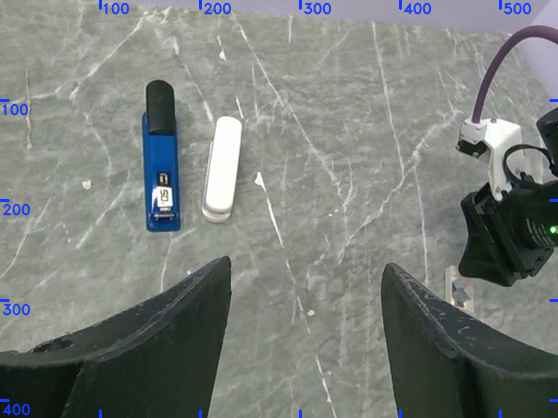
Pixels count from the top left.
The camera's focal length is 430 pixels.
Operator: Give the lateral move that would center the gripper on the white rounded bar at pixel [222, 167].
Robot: 9.8 cm left
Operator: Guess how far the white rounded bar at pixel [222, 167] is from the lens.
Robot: 43.1 cm
